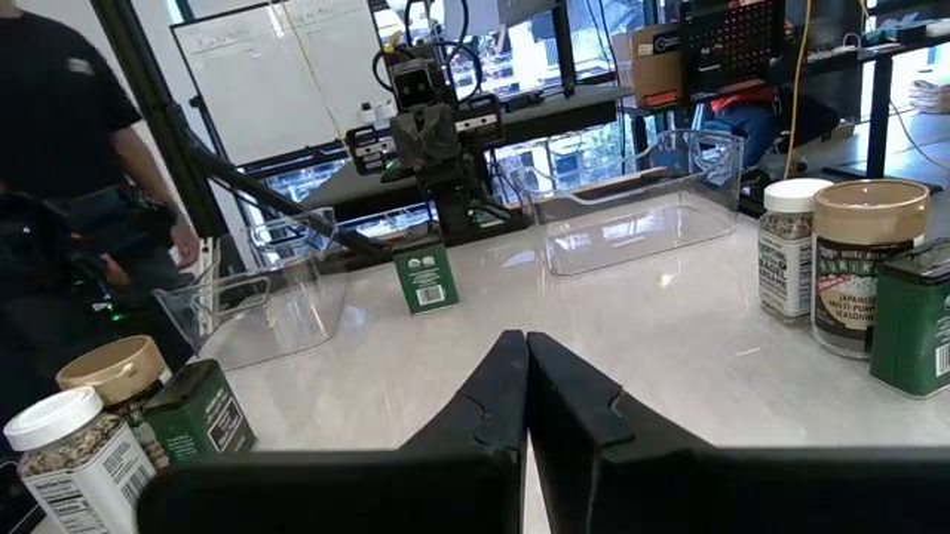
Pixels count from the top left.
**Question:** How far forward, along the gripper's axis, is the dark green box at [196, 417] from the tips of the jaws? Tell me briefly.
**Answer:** Close to 0.169 m.

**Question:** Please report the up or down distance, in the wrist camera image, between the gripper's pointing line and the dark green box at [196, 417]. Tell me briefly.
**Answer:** Move 0.150 m down.

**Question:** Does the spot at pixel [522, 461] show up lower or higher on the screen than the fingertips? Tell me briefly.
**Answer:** In the photo, the spot at pixel [522, 461] appears lower than the fingertips.

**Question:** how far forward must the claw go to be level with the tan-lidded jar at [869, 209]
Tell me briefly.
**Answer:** About 0.184 m.

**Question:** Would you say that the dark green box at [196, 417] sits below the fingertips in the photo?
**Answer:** Yes.

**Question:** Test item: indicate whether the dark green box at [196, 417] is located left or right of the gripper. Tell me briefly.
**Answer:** Looks like left.

